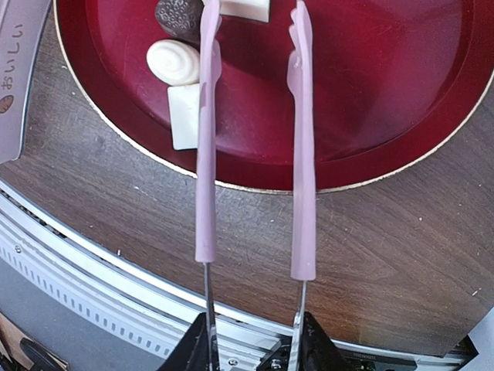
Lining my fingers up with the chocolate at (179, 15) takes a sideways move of 4.1 centimeters left.
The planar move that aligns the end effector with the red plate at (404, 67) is 9.5 centimeters right and 10.0 centimeters up.
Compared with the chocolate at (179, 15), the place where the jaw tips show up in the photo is lower.
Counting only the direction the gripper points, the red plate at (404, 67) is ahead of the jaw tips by 9.0 centimeters.
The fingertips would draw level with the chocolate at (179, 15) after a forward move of 8.4 centimeters.
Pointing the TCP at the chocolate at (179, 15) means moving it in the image up.
